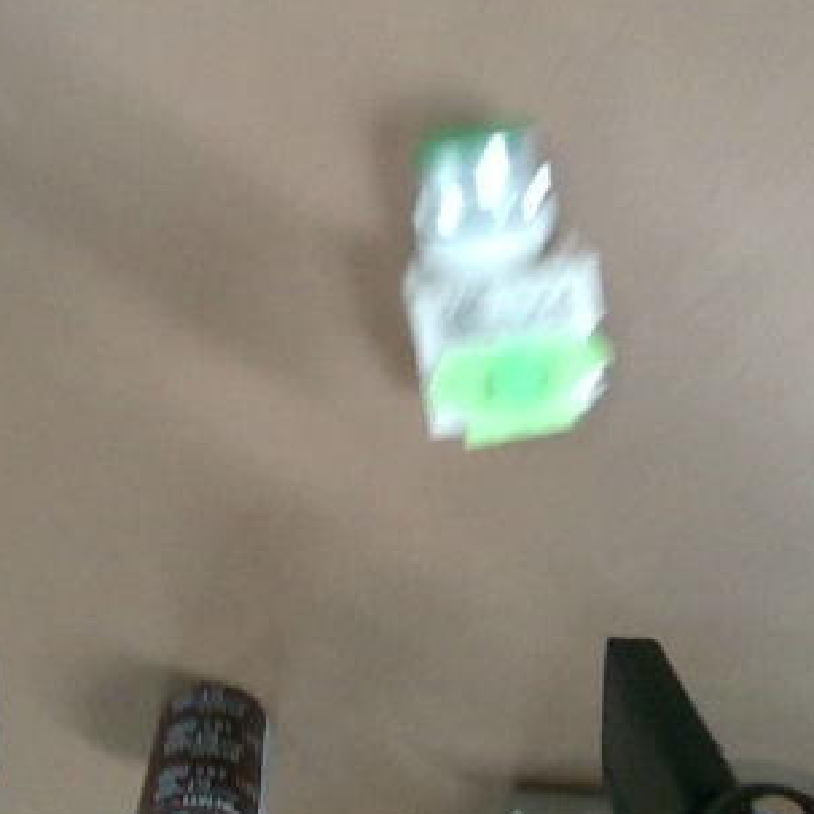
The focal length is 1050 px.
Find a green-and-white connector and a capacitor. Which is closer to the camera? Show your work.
Green-and-white connector: pixel (503, 318), depth ~ 20.9 cm
Capacitor: pixel (200, 791), depth ~ 23.1 cm
Compare the depths: 20.9 < 23.1
Closer: green-and-white connector
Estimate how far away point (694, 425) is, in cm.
25.0
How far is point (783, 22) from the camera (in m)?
0.226
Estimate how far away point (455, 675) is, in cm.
26.6
